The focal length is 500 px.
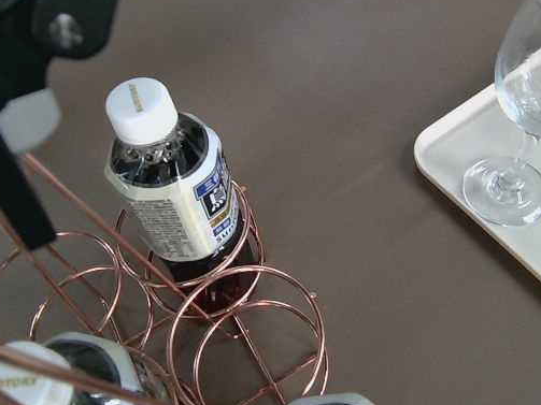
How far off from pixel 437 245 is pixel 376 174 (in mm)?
84

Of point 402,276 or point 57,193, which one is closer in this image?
point 402,276

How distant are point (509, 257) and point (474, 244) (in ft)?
0.089

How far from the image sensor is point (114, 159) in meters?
0.260

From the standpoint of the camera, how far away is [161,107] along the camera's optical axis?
0.766 feet

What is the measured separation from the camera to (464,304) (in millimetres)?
373

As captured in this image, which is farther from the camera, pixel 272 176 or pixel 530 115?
pixel 272 176

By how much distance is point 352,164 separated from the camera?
45.3cm

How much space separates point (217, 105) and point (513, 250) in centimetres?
31.1

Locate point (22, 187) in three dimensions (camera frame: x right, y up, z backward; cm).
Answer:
(-5.9, 0.4, -12.0)

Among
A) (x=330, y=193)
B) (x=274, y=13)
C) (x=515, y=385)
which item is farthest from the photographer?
(x=274, y=13)

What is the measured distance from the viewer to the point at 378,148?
45.7cm

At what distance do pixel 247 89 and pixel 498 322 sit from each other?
0.324m

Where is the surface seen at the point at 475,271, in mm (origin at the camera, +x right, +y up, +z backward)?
(161, -54, -384)

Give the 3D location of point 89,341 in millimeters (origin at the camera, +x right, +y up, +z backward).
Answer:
(-77, -59, -218)

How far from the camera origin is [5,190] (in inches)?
4.67

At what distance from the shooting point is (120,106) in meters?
0.234

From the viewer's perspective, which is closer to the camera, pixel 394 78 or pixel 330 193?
pixel 330 193

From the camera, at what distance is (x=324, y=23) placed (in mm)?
556

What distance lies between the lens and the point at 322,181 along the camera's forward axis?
0.449 meters

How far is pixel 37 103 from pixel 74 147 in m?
0.428

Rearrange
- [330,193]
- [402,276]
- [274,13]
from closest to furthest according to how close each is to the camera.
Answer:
[402,276] < [330,193] < [274,13]

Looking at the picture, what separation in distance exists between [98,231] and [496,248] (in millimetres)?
342
